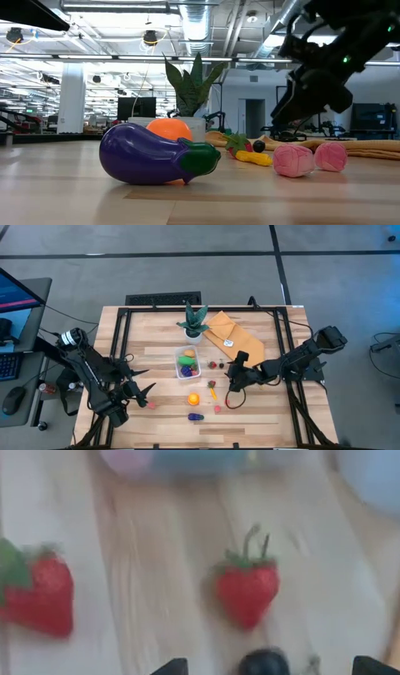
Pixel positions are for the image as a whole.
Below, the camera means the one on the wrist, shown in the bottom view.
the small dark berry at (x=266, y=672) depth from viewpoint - 6.9 in
